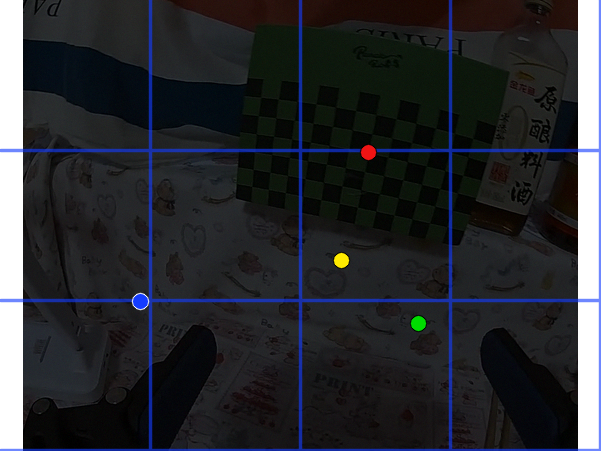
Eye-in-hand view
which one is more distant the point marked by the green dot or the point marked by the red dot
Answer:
point marked by the green dot
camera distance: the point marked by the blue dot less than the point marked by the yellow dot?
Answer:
no
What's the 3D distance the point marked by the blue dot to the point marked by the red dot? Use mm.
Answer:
319
